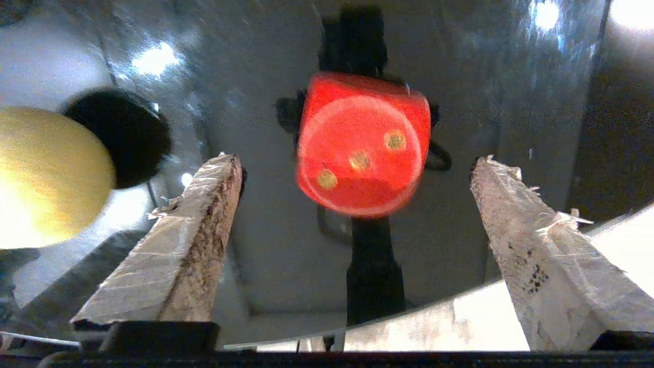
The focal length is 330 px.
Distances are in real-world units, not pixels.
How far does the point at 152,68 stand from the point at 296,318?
6.82 inches

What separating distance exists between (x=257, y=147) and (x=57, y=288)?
7.02 inches

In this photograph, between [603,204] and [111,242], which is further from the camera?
[111,242]

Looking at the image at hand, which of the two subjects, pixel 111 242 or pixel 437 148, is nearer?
pixel 437 148

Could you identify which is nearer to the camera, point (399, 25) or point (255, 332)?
point (399, 25)

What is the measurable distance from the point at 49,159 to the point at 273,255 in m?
0.121

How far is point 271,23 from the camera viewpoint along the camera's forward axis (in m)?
0.155

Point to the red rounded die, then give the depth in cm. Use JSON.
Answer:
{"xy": [362, 145], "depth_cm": 13.3}

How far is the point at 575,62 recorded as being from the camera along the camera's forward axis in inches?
6.02

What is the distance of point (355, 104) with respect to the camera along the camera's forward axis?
0.421 feet

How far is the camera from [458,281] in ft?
0.655

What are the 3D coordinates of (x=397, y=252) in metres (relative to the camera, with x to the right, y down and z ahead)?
(0.041, 0.040, 0.196)

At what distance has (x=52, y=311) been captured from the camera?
230 millimetres

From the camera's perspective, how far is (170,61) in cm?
16.4

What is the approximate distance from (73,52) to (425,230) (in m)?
0.209

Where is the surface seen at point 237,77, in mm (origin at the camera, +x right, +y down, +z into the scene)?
(-46, -54, 164)

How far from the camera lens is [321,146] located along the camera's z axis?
0.134 m

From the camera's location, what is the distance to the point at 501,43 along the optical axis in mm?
153
